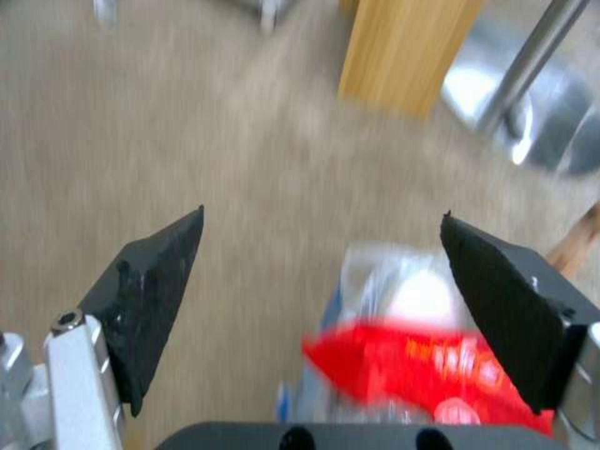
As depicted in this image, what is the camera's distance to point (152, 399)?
0.423m

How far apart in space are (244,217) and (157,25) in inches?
22.66

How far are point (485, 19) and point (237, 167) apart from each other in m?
1.200

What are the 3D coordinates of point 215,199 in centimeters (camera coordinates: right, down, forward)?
(-16.4, -4.1, 60.7)

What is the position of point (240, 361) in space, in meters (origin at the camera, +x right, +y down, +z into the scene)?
(-0.090, 0.155, 0.467)

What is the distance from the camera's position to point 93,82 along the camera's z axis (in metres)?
0.708

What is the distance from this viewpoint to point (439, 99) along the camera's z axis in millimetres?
895

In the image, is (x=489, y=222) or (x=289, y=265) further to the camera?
(x=489, y=222)

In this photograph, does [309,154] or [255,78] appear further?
[255,78]

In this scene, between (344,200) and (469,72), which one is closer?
(344,200)

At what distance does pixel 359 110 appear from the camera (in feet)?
2.628

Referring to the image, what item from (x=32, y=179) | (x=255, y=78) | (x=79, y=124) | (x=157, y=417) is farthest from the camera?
(x=255, y=78)

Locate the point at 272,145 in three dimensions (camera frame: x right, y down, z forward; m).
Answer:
(-0.060, -0.141, 0.704)

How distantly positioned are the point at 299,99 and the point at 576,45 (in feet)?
4.167

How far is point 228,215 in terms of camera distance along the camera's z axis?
59.1cm

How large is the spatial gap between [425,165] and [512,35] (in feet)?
2.743

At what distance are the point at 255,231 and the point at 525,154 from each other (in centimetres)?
76.8

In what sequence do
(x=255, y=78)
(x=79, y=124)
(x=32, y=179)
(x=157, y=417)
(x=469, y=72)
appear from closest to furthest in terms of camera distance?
(x=157, y=417) < (x=32, y=179) < (x=79, y=124) < (x=255, y=78) < (x=469, y=72)

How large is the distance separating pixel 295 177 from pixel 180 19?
1.833 feet

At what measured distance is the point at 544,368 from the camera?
0.080m

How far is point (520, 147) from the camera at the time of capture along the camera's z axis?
848 mm

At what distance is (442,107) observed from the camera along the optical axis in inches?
34.78

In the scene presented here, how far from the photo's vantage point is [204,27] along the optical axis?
89.2 cm
